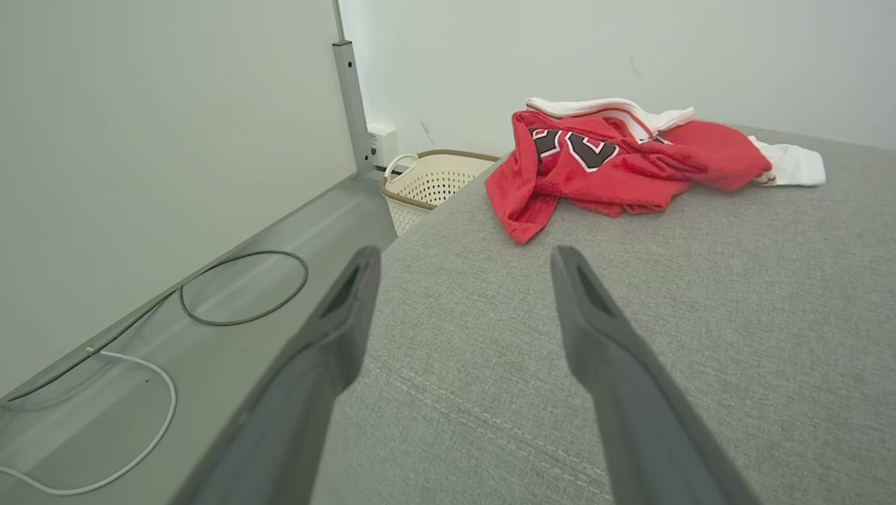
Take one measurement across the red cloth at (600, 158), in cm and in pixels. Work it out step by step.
Physical span ≈ 21.1 cm
Endpoints: (485, 186), (730, 128)
Span in the image = sqrt((730 - 485)^2 + (186 - 128)^2) = 252 px
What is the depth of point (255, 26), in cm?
72.4
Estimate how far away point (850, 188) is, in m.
0.313
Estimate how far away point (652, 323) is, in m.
0.238
